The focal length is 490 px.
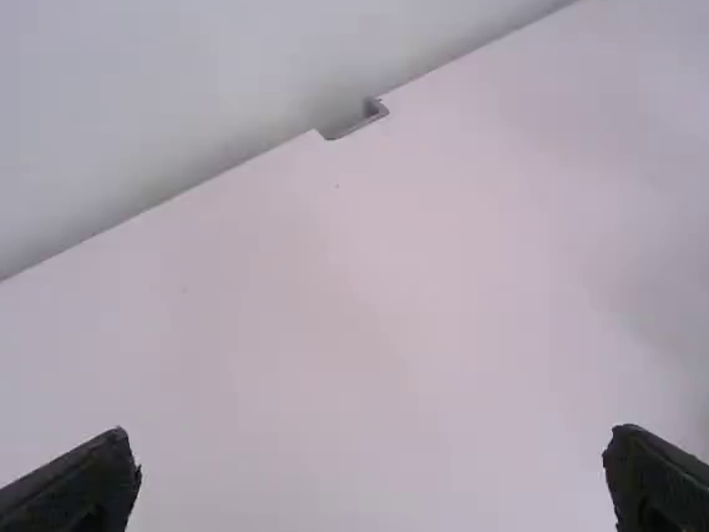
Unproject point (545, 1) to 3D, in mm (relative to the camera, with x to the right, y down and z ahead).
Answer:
(208, -288, 526)

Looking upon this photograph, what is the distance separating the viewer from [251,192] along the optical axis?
16.55 inches

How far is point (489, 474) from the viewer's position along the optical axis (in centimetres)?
24.5

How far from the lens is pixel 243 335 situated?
32.8cm

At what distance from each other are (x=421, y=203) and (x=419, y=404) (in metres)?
0.161

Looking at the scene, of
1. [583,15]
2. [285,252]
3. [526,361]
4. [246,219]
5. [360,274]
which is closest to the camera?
[526,361]

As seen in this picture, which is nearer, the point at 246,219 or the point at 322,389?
the point at 322,389

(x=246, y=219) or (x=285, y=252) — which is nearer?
(x=285, y=252)

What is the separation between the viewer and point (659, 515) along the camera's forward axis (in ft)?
0.254

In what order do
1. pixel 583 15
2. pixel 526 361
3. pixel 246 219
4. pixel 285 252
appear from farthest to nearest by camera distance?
pixel 583 15 > pixel 246 219 > pixel 285 252 > pixel 526 361

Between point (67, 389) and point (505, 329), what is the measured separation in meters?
0.290

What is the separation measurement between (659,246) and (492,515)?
203 mm

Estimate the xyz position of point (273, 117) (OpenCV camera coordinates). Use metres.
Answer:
(-0.076, -0.139, 0.462)

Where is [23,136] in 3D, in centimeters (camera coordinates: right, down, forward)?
(-25.0, -9.8, 37.4)

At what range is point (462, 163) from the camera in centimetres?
39.3

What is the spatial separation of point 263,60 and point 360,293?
231mm

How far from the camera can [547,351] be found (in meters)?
0.280

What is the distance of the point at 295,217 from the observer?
0.390 m

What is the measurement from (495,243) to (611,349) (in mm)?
103

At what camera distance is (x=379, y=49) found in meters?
0.469

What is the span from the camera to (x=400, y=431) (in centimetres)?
26.7

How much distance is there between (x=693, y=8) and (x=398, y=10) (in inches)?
11.48

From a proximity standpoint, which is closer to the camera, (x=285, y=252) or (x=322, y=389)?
(x=322, y=389)
